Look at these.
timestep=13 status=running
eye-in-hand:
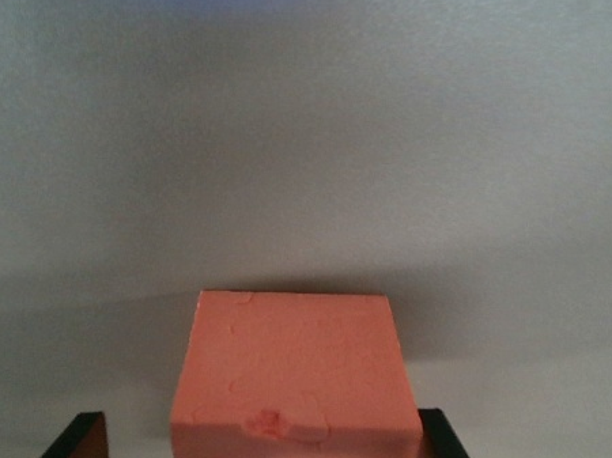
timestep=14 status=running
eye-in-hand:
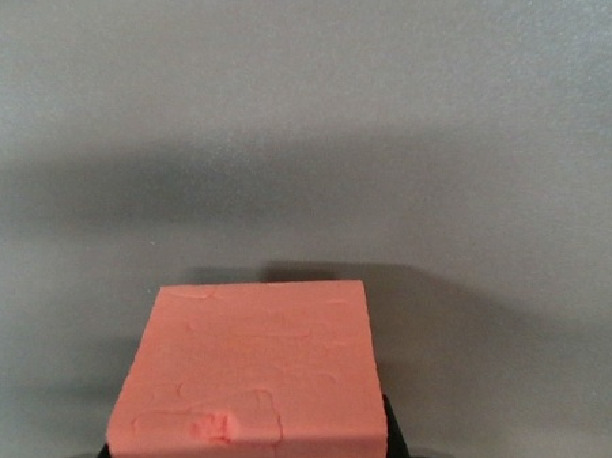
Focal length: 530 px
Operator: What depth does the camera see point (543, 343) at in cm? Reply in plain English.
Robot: The camera is separated from point (543, 343) by 17.3 cm.
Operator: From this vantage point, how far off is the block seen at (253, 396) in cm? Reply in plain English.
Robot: From the viewpoint of this photo, the block seen at (253, 396) is 12.1 cm away.
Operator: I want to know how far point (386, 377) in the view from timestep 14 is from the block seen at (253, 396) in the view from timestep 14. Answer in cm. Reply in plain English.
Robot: Point (386, 377) in the view from timestep 14 and the block seen at (253, 396) in the view from timestep 14 are 8.3 cm apart.
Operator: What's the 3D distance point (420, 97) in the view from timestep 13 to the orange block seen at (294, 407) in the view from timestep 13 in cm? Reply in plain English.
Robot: distance from point (420, 97) in the view from timestep 13 to the orange block seen at (294, 407) in the view from timestep 13 is roughly 9.0 cm
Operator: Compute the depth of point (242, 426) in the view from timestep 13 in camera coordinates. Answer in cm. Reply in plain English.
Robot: The distance between the lens and point (242, 426) in the view from timestep 13 is 12.5 cm.
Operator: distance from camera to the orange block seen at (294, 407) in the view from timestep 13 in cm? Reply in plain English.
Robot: Relative to the camera, the orange block seen at (294, 407) in the view from timestep 13 sits at a depth of 13.0 cm.
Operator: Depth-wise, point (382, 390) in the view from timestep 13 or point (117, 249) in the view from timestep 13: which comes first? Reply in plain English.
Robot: Looking at point (382, 390) in the view from timestep 13 and point (117, 249) in the view from timestep 13, what sits nearer the lens is point (382, 390) in the view from timestep 13.
